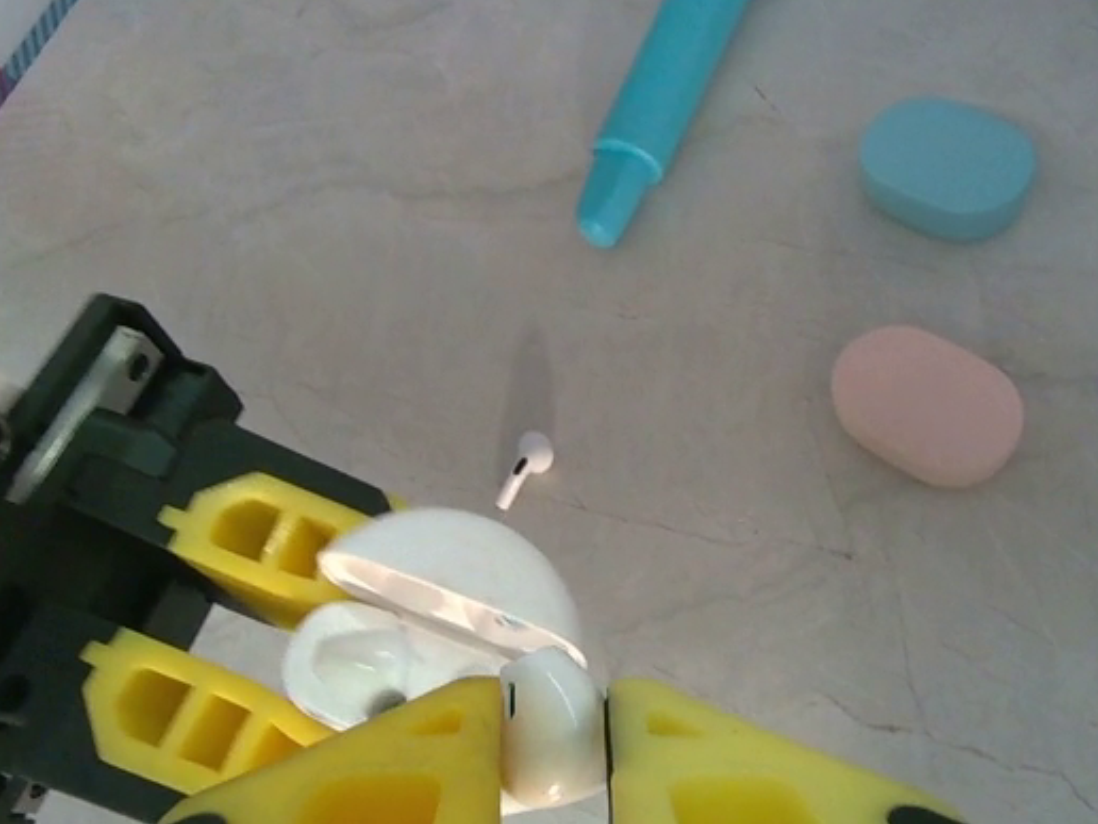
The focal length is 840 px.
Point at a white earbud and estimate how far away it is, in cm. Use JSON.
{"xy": [552, 731], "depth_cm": 8.6}
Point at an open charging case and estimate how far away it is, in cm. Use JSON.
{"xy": [426, 610], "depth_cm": 14.2}
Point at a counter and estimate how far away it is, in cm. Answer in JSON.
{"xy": [296, 152], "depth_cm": 44.9}
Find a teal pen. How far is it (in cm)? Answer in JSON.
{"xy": [688, 56], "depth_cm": 34.2}
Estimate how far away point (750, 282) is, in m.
0.326
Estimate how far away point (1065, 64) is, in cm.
31.2
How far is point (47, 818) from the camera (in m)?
0.353
